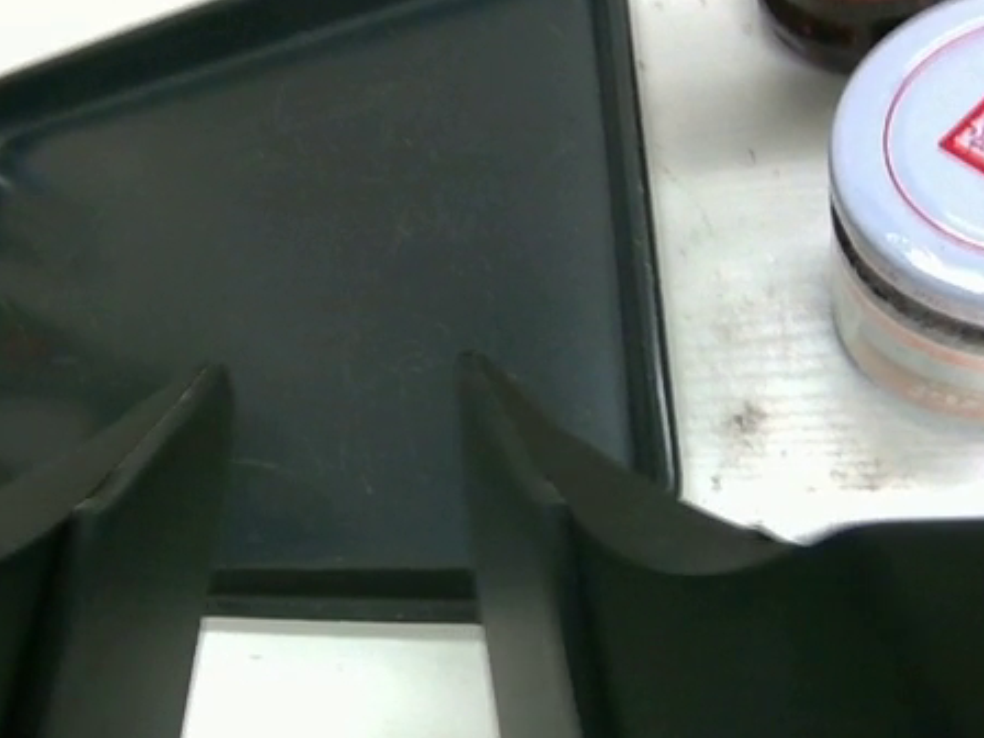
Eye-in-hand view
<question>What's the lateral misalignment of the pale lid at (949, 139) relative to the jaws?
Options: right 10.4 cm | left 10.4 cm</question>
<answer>right 10.4 cm</answer>
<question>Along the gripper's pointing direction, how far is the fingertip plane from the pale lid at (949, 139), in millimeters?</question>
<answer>29 mm.</answer>
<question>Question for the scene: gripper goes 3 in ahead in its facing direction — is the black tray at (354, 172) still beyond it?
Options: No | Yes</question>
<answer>Yes</answer>
